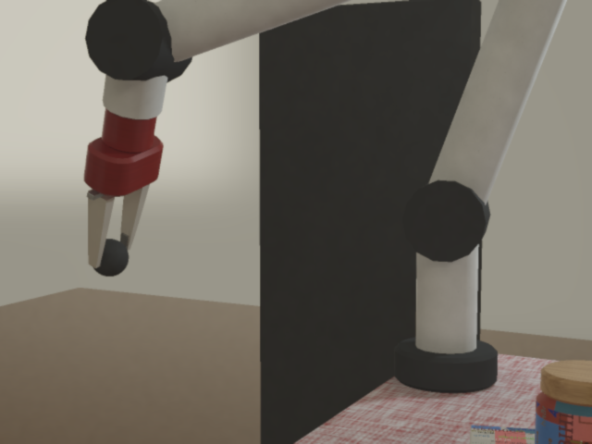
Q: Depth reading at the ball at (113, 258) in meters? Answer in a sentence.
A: The z-distance from the camera to the ball at (113, 258) is 1.02 metres.
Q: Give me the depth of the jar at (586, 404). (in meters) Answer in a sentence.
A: In camera coordinates, the jar at (586, 404) has a depth of 0.56 metres.
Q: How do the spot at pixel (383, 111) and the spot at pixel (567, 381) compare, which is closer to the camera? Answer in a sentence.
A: Between the spot at pixel (567, 381) and the spot at pixel (383, 111), the nearer to the camera turns out to be the spot at pixel (567, 381).
